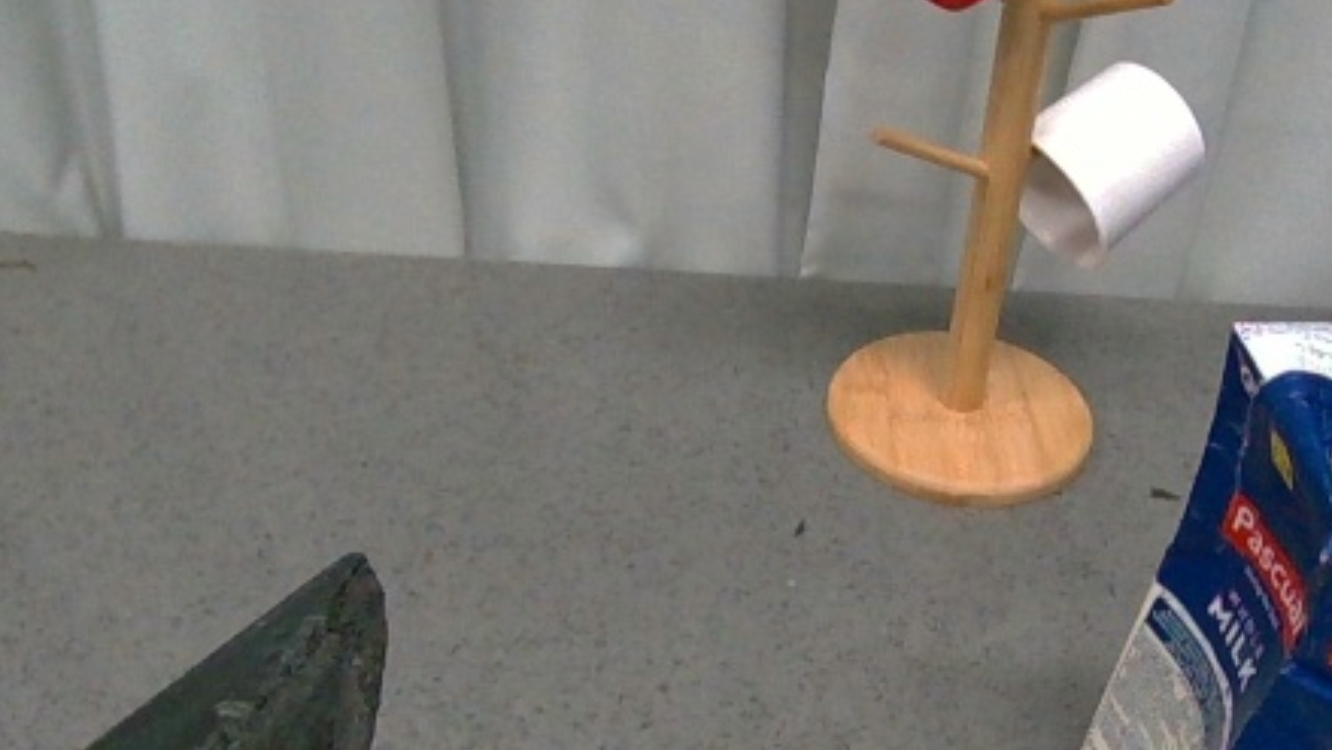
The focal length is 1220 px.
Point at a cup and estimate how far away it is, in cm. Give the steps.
Location: (1118, 147)
Endpoints: (1029, 227), (1175, 90)
Span in pixels = √((1175 - 1029)² + (227 - 90)²) = 200 px
Physical span ≈ 9.2 cm
Distance from the camera = focal length × physical span / span in pixels = 1220 × 9.2 / 200 = 56.1 cm
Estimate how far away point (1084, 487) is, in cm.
56.6
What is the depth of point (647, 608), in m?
0.486
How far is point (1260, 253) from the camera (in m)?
0.706
